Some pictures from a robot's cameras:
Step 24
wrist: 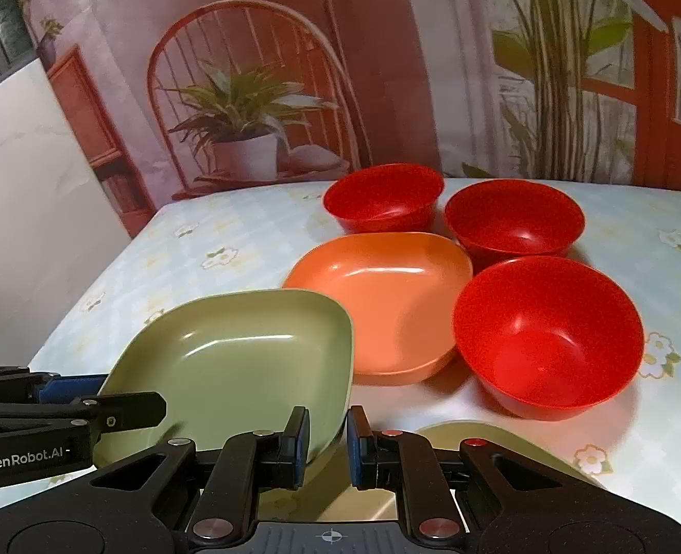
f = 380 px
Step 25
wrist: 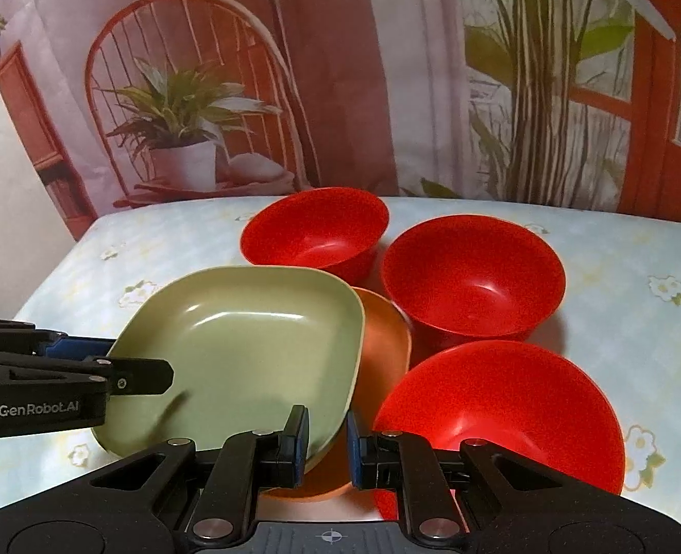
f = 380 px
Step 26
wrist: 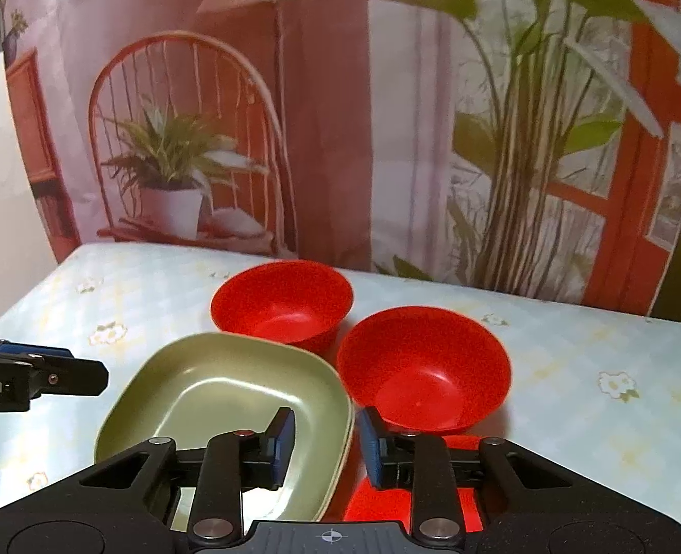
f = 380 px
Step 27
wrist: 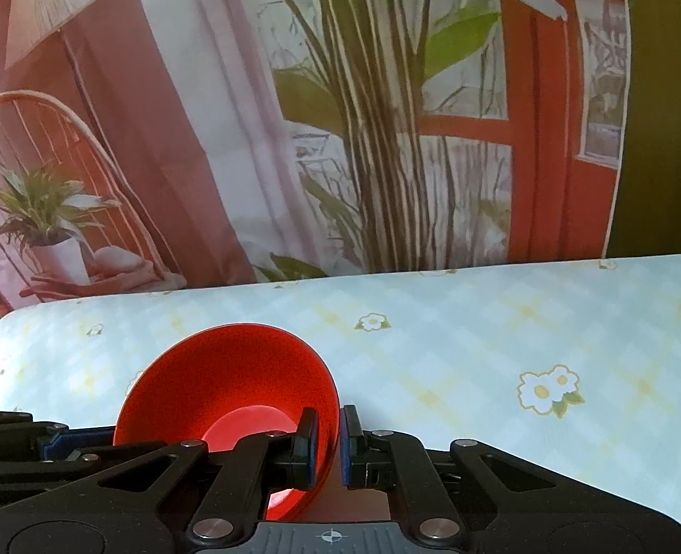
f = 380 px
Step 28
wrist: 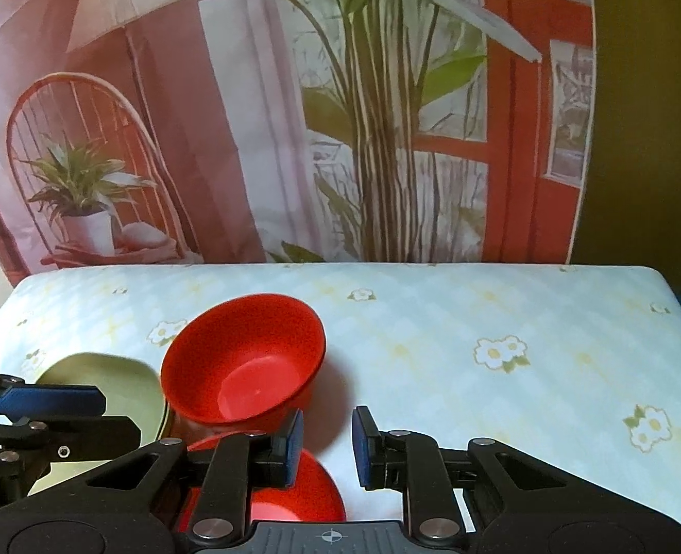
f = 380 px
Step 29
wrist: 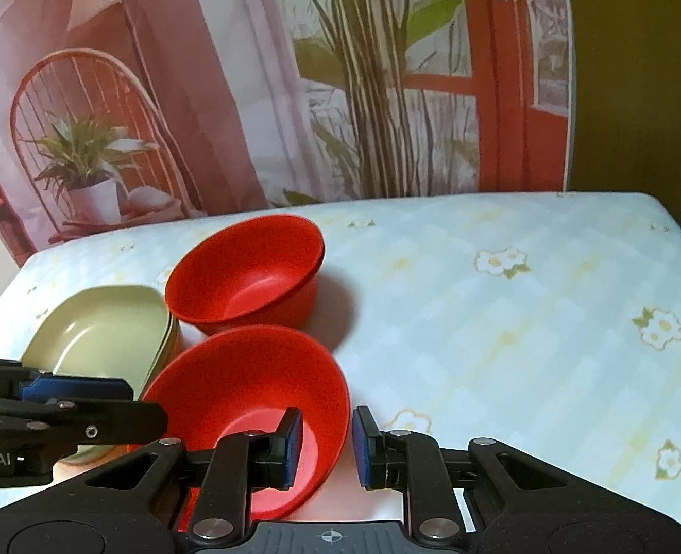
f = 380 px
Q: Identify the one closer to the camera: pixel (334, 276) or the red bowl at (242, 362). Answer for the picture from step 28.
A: the red bowl at (242, 362)
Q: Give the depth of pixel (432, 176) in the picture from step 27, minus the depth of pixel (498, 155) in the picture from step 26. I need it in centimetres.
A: -6.4 cm
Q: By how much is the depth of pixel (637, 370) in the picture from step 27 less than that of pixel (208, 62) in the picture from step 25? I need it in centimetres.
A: 23.6 cm
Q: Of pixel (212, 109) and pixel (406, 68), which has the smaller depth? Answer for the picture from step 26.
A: pixel (406, 68)
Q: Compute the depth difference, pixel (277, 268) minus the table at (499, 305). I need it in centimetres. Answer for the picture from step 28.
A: roughly 10.6 cm
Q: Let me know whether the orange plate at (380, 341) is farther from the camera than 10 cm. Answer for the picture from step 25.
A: yes
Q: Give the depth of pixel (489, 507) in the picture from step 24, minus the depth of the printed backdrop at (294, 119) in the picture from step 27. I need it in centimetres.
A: -25.4 cm
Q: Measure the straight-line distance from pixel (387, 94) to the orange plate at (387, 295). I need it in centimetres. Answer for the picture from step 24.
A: roughly 33.5 cm
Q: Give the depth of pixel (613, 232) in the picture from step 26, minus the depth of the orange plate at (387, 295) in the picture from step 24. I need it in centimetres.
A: 5.1 cm
